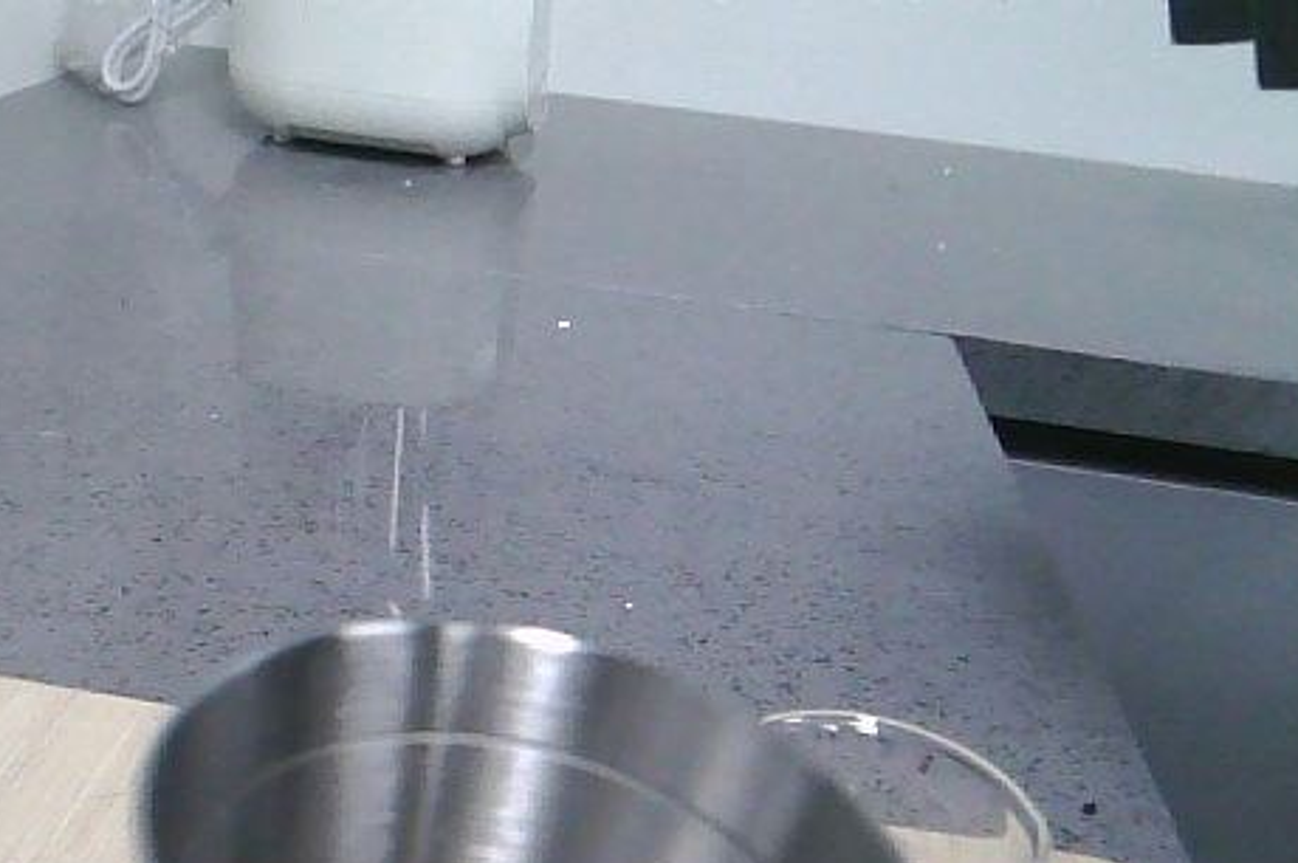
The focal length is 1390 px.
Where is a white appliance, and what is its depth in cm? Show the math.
Location: (433, 77)
Edges: (235, 81), (543, 81)
Size in the image = 543 - 235 = 308 px
Physical size ≈ 20.1 cm
Distance = focal length * physical size / size in the image = 1390 * 20.1 / 308 = 90.7 cm
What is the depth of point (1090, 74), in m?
1.135
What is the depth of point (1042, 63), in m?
1.135
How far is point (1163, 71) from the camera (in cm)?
113.0
